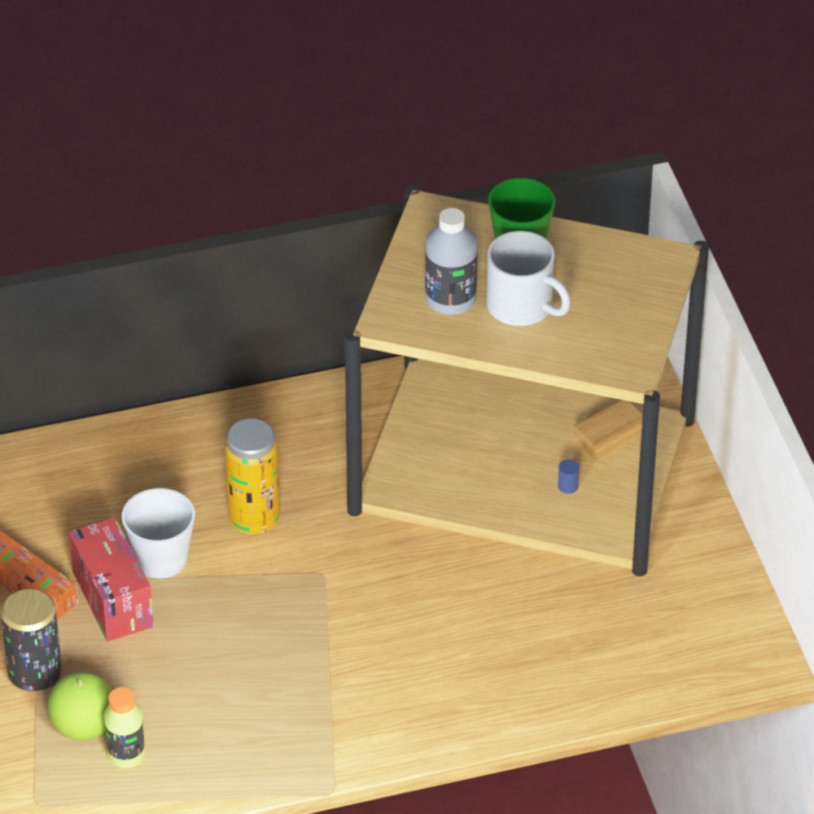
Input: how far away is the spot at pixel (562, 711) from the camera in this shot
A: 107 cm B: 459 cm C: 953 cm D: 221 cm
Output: B
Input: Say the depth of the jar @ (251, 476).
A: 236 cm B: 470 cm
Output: B
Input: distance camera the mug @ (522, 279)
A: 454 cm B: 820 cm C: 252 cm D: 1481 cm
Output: A
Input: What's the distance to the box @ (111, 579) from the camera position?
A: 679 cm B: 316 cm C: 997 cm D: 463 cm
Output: D
